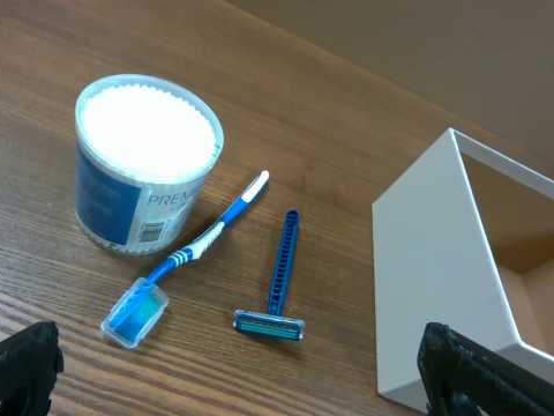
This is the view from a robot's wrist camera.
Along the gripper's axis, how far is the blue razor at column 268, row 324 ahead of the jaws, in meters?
About 0.110 meters along the axis.
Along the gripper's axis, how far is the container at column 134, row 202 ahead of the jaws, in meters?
About 0.110 meters along the axis.
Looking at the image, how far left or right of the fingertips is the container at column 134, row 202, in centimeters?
5.7 centimeters left, approximately.
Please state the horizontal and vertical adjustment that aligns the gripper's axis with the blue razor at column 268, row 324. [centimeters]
The alignment correction needed for the blue razor at column 268, row 324 in gripper coordinates is 1.7 centimeters right and 9.7 centimeters down.
